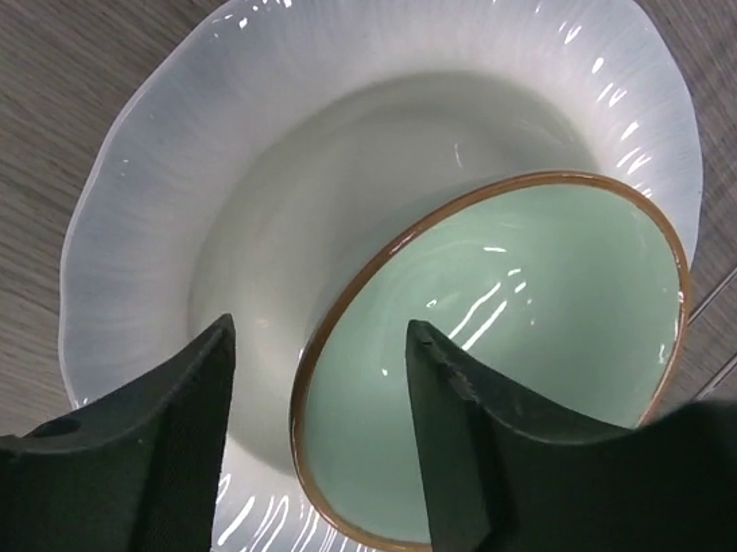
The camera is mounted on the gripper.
Input: Is the pale green bowl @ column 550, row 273 positioned less than 5 cm from the arm's fingertips? Answer in JSON.
Output: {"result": false}
Input: Check whether the white plate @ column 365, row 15 lies right of the TCP. Answer in JSON.
Output: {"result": true}
Input: How far in front of the end effector tip, along its axis, is the white plate? Give it in cm. Answer in JSON.
Output: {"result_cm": 4.1}
